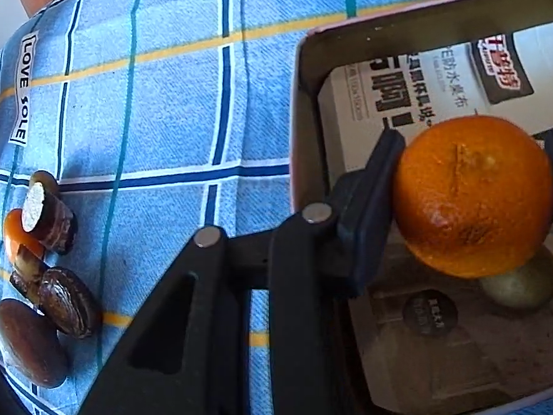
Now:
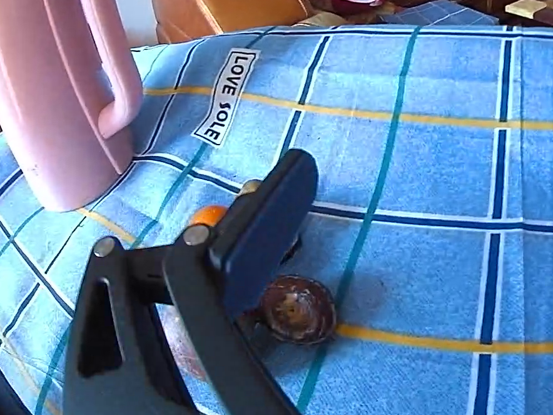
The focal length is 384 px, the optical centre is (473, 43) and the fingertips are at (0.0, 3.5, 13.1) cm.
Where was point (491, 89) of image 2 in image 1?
[212, 0]
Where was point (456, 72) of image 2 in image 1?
out of view
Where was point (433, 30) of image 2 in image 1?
out of view
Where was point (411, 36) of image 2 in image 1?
out of view
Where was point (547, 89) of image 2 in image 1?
out of view
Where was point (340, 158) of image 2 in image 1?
[96, 122]
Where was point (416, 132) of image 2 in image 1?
[149, 73]
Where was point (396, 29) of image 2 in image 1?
out of view
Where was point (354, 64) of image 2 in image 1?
[100, 14]
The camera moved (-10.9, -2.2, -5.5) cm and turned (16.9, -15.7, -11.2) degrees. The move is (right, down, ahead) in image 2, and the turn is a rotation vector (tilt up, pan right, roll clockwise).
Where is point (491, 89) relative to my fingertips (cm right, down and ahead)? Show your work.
Match in image 1: (212, 0)
Lens distortion: too large to triangulate
Estimated depth ≈ 28.0 cm
Right of the camera = (x − centre x) × depth ÷ focal length = (491 − 473) × 28.0 ÷ 384 = 1.3 cm
Down from the camera = (y − centre y) × depth ÷ focal length = (89 − 43) × 28.0 ÷ 384 = 3.4 cm
From the fingertips = (right, down, depth) − fingertips = (1.3, 3.4, 28.0) − (0.0, 3.5, 13.1) = (1.3, -0.1, 14.9) cm
Would the fingertips close on that exact spot? no
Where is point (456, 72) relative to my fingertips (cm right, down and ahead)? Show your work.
Match in image 1: out of view, so can't triangulate
Estimated depth ≈ 28.9 cm
Right of the camera = (x − centre x) × depth ÷ focal length = (456 − 473) × 28.9 ÷ 384 = -1.3 cm
Down from the camera = (y − centre y) × depth ÷ focal length = (72 − 43) × 28.9 ÷ 384 = 2.2 cm
From the fingertips = (right, down, depth) − fingertips = (-1.3, 2.2, 28.9) − (0.0, 3.5, 13.1) = (-1.3, -1.3, 15.8) cm
Would the fingertips close on that exact spot? no
